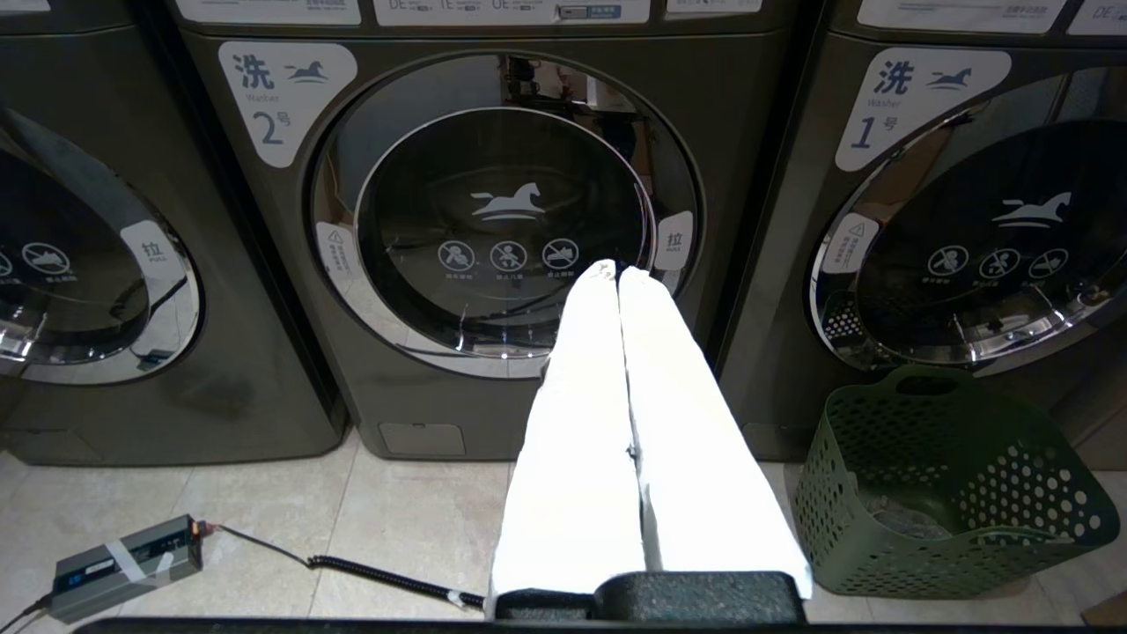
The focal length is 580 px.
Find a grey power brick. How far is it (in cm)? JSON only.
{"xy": [123, 569], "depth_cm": 100.6}
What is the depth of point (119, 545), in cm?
103.3
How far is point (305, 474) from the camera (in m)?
1.19
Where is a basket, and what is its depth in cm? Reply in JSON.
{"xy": [950, 493], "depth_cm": 111.9}
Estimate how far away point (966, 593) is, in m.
0.98
